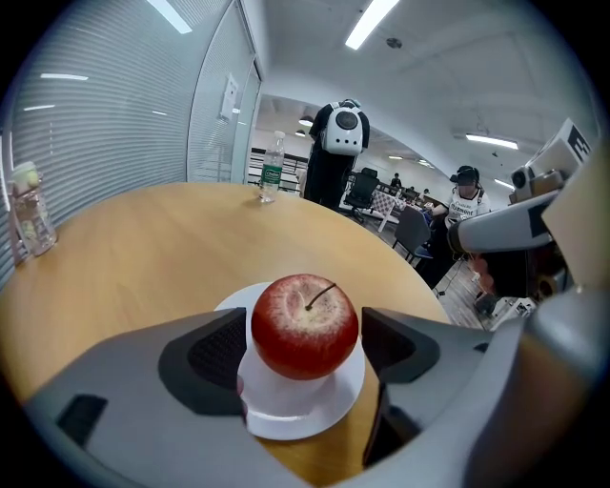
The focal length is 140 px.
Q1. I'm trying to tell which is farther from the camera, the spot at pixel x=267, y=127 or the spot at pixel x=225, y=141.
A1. the spot at pixel x=267, y=127

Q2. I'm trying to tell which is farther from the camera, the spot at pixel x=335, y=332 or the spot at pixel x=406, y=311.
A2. the spot at pixel x=406, y=311

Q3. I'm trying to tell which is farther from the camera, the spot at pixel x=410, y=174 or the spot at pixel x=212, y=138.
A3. the spot at pixel x=410, y=174

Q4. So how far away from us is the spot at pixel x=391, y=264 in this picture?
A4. 0.307 meters

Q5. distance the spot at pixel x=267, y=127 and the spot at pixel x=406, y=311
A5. 4.695 meters

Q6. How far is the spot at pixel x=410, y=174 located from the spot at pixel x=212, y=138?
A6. 5.866 meters

